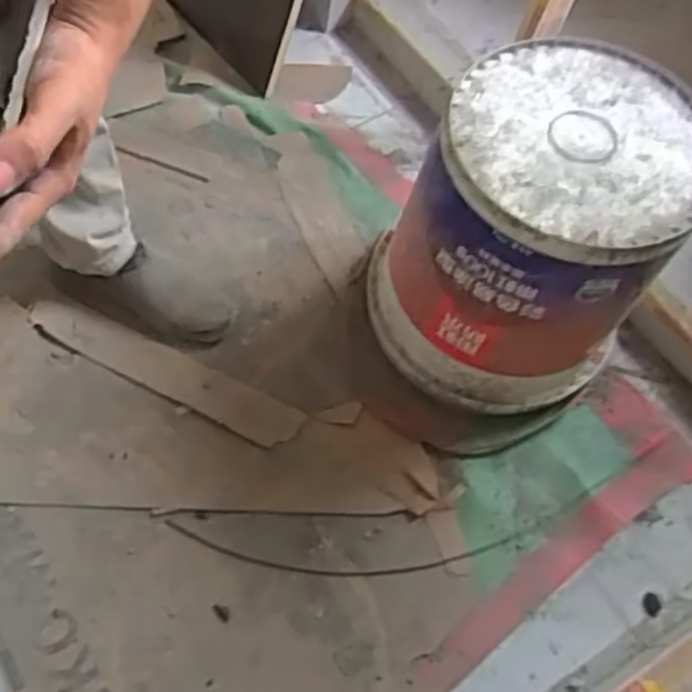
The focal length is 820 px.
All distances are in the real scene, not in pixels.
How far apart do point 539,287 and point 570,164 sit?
0.12 m

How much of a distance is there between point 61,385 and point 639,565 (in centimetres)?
75.4

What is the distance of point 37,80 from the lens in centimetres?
45.0

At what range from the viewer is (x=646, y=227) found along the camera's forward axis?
0.81m

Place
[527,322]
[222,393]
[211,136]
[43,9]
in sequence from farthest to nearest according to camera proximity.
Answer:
1. [211,136]
2. [222,393]
3. [527,322]
4. [43,9]

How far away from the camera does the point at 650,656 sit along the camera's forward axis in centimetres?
100.6

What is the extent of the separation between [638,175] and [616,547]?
0.48 m

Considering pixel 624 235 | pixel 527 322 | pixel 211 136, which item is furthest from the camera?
pixel 211 136

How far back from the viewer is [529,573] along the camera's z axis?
3.417 feet

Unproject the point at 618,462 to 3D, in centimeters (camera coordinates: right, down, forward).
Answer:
(33.6, 14.3, 112.3)

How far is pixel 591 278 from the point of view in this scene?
0.83 metres

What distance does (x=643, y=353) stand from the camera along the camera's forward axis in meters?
1.25

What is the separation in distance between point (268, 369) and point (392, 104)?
1.715ft

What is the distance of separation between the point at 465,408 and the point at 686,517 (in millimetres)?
302

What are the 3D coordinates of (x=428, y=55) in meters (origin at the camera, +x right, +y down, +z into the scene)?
(0.124, -0.459, 1.290)

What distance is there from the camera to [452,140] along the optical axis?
83.7cm

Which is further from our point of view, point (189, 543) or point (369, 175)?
point (369, 175)

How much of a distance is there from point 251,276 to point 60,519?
42.1 centimetres

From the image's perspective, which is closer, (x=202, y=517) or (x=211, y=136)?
(x=202, y=517)

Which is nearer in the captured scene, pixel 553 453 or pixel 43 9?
pixel 43 9

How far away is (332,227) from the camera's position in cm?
120.5

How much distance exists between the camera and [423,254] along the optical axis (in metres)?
0.94

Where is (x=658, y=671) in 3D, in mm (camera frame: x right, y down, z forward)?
(327, 346, 977)
